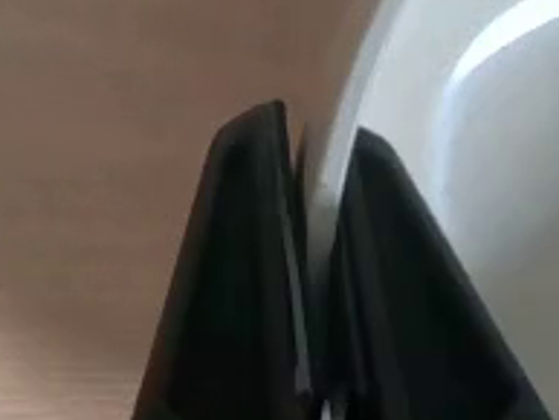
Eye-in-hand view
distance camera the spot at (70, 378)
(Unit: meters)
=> 0.141 m
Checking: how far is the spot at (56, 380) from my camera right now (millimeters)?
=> 139 mm
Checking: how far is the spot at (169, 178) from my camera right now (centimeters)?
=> 16.0 cm
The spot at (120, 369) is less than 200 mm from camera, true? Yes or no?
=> yes
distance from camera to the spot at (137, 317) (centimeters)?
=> 15.2 cm
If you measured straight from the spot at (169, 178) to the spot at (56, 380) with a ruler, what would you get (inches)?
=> 1.6 in
